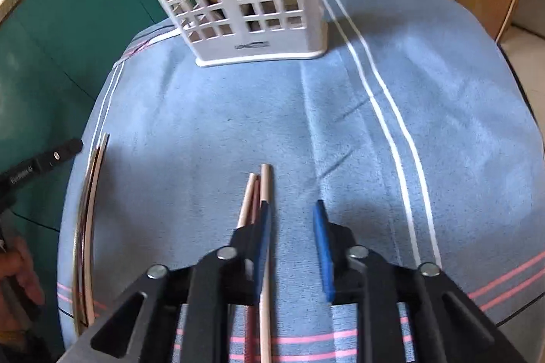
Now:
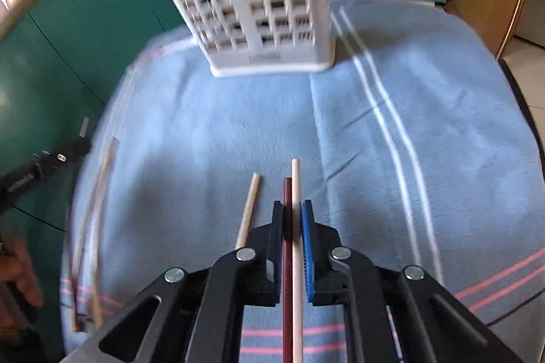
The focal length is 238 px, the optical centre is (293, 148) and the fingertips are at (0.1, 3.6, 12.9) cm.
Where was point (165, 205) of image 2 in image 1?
[152, 203]
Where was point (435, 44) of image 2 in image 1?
[434, 30]
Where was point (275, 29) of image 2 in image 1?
[262, 14]
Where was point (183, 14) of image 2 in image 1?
[162, 2]
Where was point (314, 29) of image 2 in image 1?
[304, 14]
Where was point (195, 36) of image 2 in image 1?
[177, 24]
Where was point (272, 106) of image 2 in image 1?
[260, 97]
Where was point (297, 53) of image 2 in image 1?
[286, 40]
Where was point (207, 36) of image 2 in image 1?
[189, 24]
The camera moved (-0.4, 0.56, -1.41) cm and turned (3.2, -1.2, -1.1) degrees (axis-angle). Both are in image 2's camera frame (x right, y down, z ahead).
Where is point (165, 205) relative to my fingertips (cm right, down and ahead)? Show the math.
In image 1: (152, 203)
Lens distortion: too large to triangulate
Depth: about 17.3 cm
Right of the camera: about -10.6 cm
Down from the camera: about 4.7 cm
Offset = (right, down, depth) - fingertips = (-10.6, 4.7, 17.3) - (0.1, 3.6, 12.9) = (-10.7, 1.1, 4.4) cm
Between the fingers? no
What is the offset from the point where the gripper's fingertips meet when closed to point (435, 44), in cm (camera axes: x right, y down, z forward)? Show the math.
In image 1: (434, 30)
Lens distortion: too large to triangulate
Depth: about 19.9 cm
Right of the camera: about 14.9 cm
Down from the camera: about -10.9 cm
Offset = (right, down, depth) - fingertips = (14.9, -10.9, 19.9) - (0.1, 3.6, 12.9) = (14.8, -14.5, 7.0) cm
Between the fingers? no
